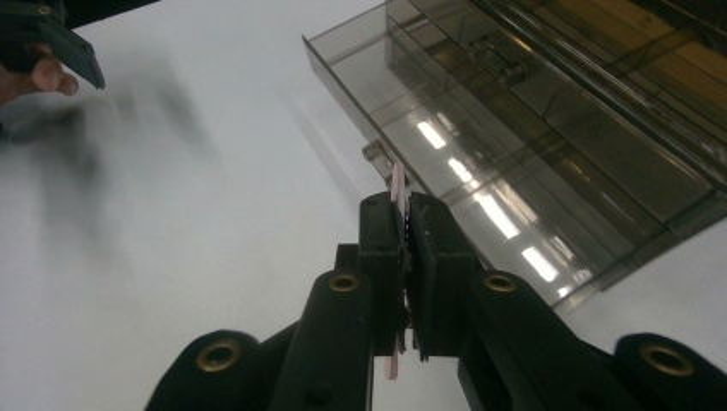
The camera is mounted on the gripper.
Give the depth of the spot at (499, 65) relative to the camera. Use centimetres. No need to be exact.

20 centimetres

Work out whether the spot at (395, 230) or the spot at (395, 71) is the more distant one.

the spot at (395, 71)

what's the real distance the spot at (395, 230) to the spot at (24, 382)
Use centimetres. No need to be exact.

25 centimetres

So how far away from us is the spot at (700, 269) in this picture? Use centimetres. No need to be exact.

22 centimetres

